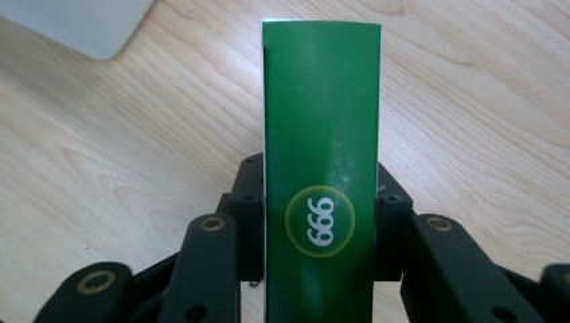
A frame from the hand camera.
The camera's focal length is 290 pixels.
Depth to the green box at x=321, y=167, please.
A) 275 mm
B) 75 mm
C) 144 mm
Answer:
B
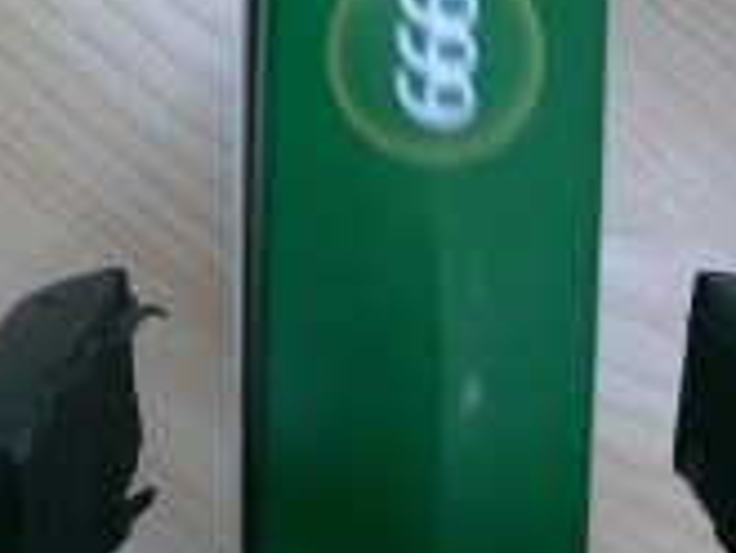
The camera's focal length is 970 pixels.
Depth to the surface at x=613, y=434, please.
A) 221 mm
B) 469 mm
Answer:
A
